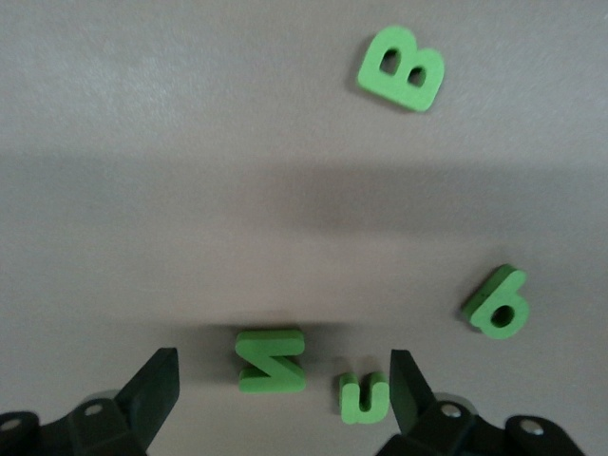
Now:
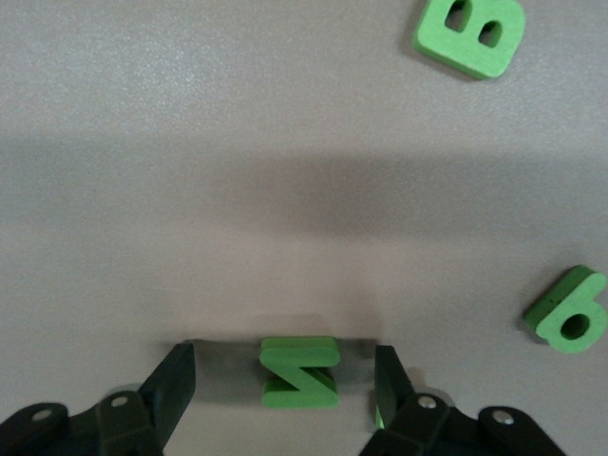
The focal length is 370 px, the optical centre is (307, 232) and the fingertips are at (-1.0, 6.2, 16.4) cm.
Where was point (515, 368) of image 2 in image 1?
[456, 353]
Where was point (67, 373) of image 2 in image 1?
[66, 367]
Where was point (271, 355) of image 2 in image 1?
[245, 346]
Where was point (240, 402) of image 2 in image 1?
[219, 388]
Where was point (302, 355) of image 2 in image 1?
[272, 346]
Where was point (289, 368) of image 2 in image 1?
[261, 357]
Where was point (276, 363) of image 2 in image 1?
[250, 353]
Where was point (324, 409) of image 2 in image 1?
[293, 393]
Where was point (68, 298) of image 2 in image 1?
[67, 300]
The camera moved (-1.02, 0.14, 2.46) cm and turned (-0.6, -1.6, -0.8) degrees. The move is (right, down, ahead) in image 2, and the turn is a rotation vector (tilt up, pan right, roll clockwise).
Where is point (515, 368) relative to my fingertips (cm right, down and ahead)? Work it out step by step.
Same point in image 1: (456, 353)
Lens distortion: small
Corrected for the turn = (456, 353) rotated by (0.6, 1.6, 0.8) degrees = (466, 352)
Shift in x = 466 - 515 = -49 px
Pixels from centre = 466 - 307 = 159 px
Depth = (focal length * move right - pixels from centre * move ahead) / shift = (370 * (-1.02) - 159 * 2.46) / (-49) = (-377.4 - 391.14) / (-49) = -768.54 / (-49) = 15.7 cm
Right of the camera ~ 9.0 cm
Down from the camera ~ 5.9 cm
From the fingertips = (right, down, depth) - fingertips = (9.0, 5.9, 15.7) - (-1.0, 6.2, 16.4) = (10.0, -0.3, -0.7) cm
Would the fingertips close on that exact spot? no
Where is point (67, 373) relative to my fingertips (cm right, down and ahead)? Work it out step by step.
Same point in image 1: (66, 367)
Lens distortion: small
Corrected for the turn = (66, 367) rotated by (0.6, 1.6, 0.8) degrees = (80, 357)
Shift in y = 357 - 373 = -16 px
Pixels from centre = 357 - 232 = 125 px
Depth = (focal length * move down - pixels from centre * move ahead) / shift = (370 * 0.14 - 125 * 2.46) / (-16) = (51.8 - 307.5) / (-16) = -255.7 / (-16) = 16.0 cm
Right of the camera ~ -10.5 cm
Down from the camera ~ 6.2 cm
From the fingertips = (right, down, depth) - fingertips = (-10.5, 6.2, 16.0) - (-1.0, 6.2, 16.4) = (-9.5, 0.0, -0.4) cm
Would the fingertips close on that exact spot? no
